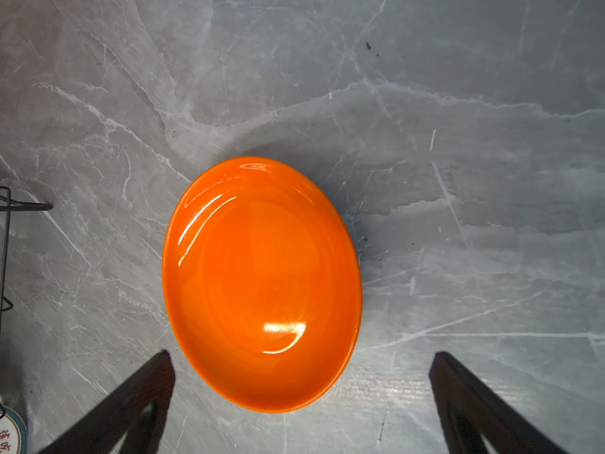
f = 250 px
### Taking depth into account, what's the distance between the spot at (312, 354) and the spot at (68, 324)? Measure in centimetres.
About 29.1 centimetres, straight-line.

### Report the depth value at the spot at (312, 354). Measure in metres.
It's about 0.165 metres away.

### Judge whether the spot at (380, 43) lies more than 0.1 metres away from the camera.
yes

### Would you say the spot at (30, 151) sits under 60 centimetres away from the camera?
yes

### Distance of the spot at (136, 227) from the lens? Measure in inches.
Looks like 9.5 inches.

